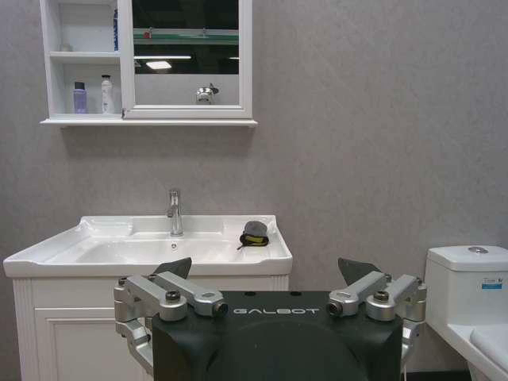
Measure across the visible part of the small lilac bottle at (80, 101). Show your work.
Real size ≈ 11.8 cm
Edge pixels: (79, 81), (81, 113)
Apparent size = √((81 - 79)² + (113 - 81)²) = 32 px
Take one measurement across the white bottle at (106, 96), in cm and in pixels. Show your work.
Real size ≈ 14.4 cm
Edge pixels: (105, 74), (108, 113)
Apparent size = √((108 - 105)² + (113 - 74)²) = 39 px
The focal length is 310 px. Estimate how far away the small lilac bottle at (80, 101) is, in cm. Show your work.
Depth = focal length · real size / apparent size = 310 · 11.8 / 32 = 114.3 cm
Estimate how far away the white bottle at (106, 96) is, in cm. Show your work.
Depth = focal length · real size / apparent size = 310 · 14.4 / 39 = 114.5 cm
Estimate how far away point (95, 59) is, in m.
1.156
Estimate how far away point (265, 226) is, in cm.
121.6
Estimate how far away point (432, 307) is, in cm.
130.3
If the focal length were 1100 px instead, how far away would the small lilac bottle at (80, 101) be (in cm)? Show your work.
Depth = focal length · real size / apparent size = 1100 · 11.8 / 32 = 405.6 cm
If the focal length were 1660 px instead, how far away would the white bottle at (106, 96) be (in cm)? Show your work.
Depth = focal length · real size / apparent size = 1660 · 14.4 / 39 = 612.9 cm
